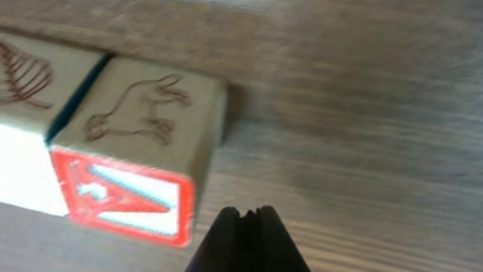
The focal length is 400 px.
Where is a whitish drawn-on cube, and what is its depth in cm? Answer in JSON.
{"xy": [133, 147], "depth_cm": 7.8}
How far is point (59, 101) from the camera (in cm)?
8.1
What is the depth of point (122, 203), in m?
0.084
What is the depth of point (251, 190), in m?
0.123
